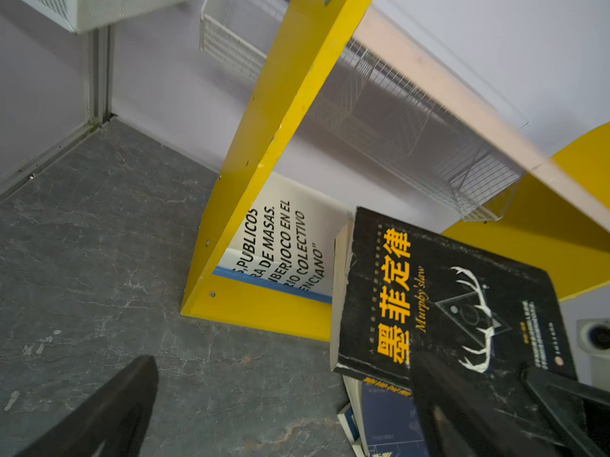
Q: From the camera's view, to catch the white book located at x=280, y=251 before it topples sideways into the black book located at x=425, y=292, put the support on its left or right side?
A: right
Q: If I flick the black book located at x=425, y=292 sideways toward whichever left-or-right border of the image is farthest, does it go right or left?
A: left
